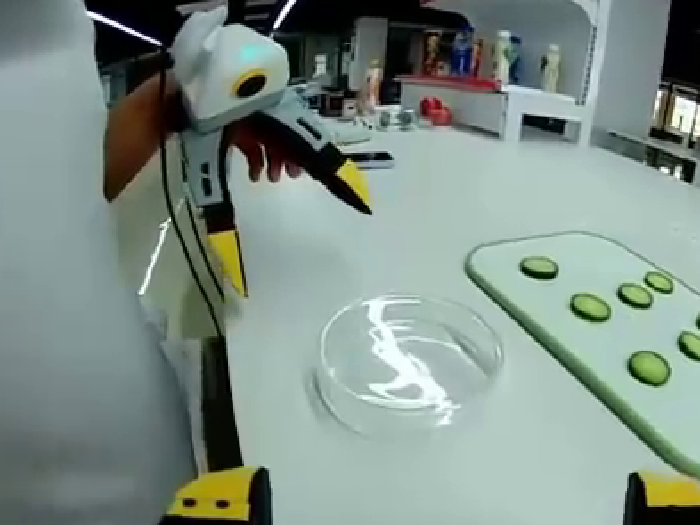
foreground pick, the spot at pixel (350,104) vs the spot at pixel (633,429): spot at pixel (633,429)
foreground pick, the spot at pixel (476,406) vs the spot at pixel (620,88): spot at pixel (476,406)
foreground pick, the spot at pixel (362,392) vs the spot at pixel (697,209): spot at pixel (362,392)
